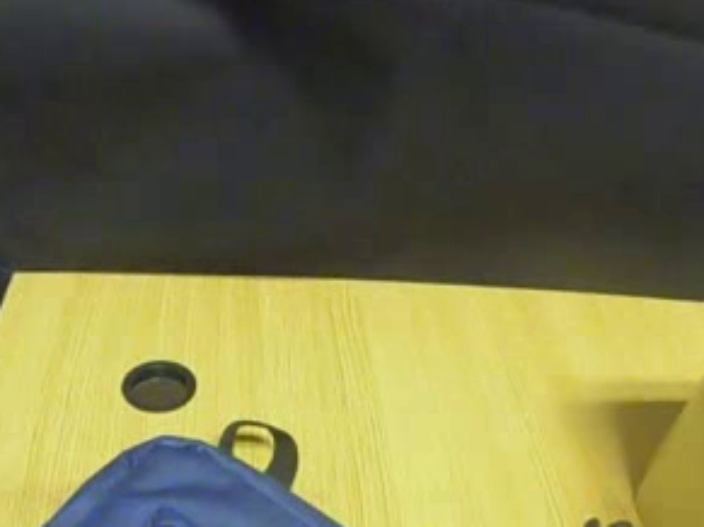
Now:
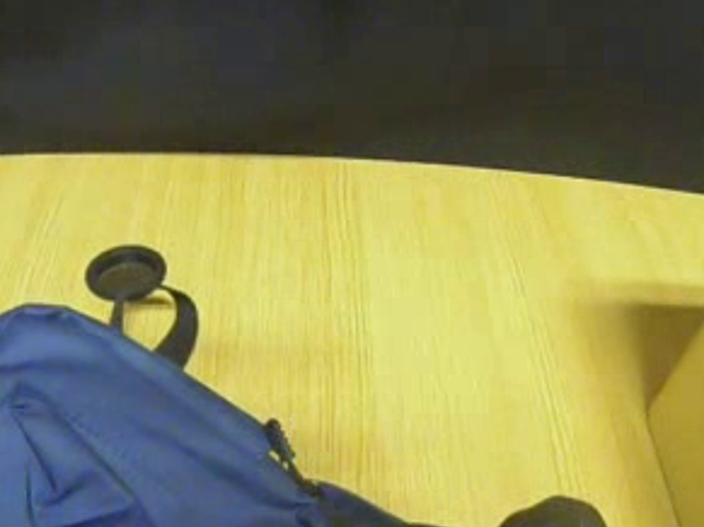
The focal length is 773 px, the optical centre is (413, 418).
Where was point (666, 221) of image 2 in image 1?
[639, 325]
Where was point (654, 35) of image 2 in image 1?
[623, 158]
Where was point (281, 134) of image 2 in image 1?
[292, 255]
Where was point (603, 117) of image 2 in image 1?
[578, 233]
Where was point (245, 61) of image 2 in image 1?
[264, 189]
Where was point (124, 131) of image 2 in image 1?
[148, 251]
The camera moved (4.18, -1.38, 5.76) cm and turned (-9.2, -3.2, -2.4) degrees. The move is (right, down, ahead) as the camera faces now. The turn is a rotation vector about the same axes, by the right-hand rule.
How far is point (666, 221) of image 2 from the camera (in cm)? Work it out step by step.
Same point in image 1: (639, 325)
Lens distortion: too large to triangulate
Depth by eye ≈ 63.8 cm
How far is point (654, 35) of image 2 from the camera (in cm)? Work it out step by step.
Same point in image 1: (623, 158)
Lens distortion: too large to triangulate
Depth by eye ≈ 45.6 cm
